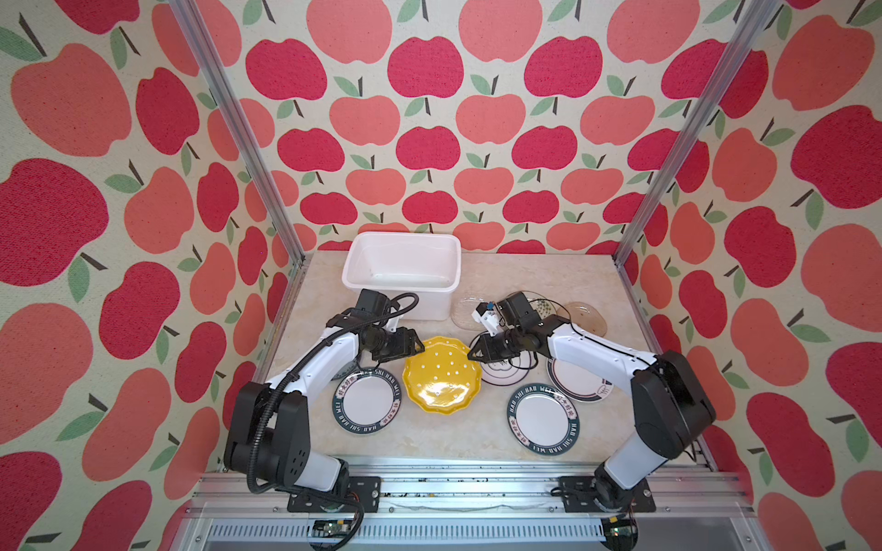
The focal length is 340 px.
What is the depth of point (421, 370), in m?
0.84
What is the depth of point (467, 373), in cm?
84.5
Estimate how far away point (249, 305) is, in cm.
95.6
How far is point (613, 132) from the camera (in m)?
0.93
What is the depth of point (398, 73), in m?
0.83
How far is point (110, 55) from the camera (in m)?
0.55
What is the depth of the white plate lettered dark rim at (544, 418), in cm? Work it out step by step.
Edges: (520, 442), (568, 394)
Physical size ≈ 18.0 cm
Apparent size = √((568 − 520)² + (442 − 394)²) = 68 px
Distance from the camera = focal length × physical size / apparent size = 340 × 18.0 / 68 = 90.0 cm
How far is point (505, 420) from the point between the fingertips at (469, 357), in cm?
18.3
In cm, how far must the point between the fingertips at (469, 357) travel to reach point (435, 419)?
18.5
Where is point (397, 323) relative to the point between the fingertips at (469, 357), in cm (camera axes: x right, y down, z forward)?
-18.0, -9.2, -6.0
